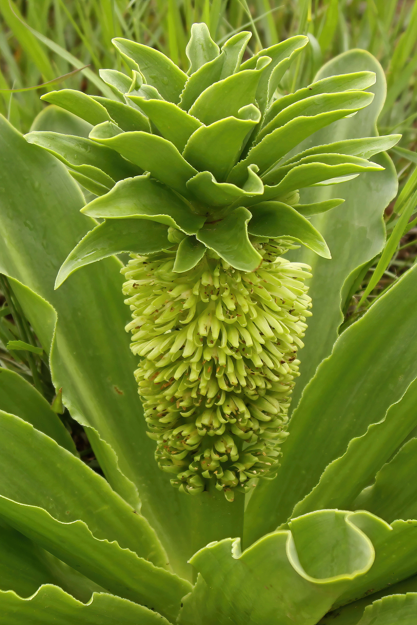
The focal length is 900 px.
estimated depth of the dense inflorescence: 45.7 centimetres.
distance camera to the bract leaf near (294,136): 42.6 centimetres.
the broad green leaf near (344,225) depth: 61.6 centimetres.
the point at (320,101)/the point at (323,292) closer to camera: The point at (320,101).
